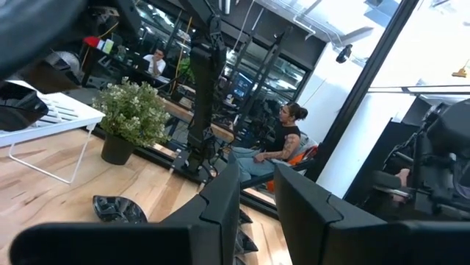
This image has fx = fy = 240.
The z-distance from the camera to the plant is 562 mm.
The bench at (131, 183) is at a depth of 580 mm.
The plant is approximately 155 mm in width.
